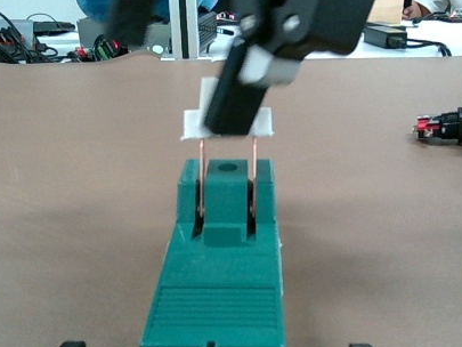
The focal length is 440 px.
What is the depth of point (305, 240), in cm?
23.1
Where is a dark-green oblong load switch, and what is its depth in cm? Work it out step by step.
Location: (215, 299)
Opposite edges: (159, 276), (282, 276)
Size in the image = 282 - 159 = 123 px
Physical size ≈ 4.3 cm
Distance from the camera = focal length × physical size / size in the image = 440 × 4.3 / 123 = 15.4 cm
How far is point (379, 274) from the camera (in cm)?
20.4
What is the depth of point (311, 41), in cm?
14.7
